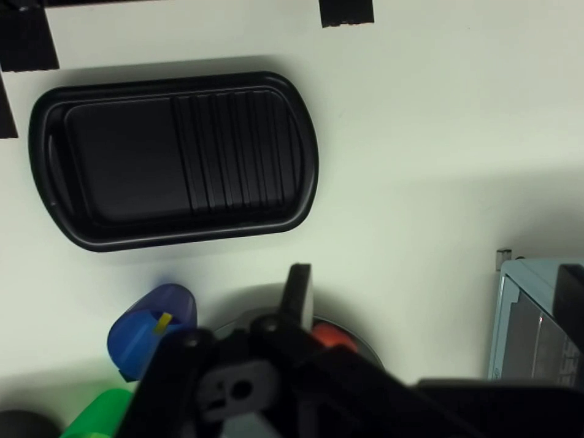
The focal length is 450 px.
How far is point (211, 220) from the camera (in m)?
0.460
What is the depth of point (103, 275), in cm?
47.4
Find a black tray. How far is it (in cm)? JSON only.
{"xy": [174, 160], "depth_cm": 45.0}
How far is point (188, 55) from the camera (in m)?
0.425
